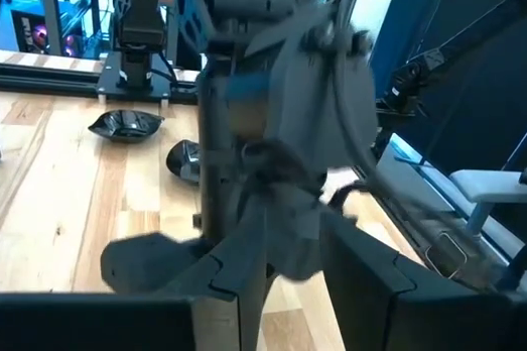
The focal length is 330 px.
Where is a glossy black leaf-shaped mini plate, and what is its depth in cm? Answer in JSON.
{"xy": [125, 125], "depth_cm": 47.7}
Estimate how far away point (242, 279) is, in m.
0.063
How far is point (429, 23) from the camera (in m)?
2.497
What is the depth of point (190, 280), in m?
0.062
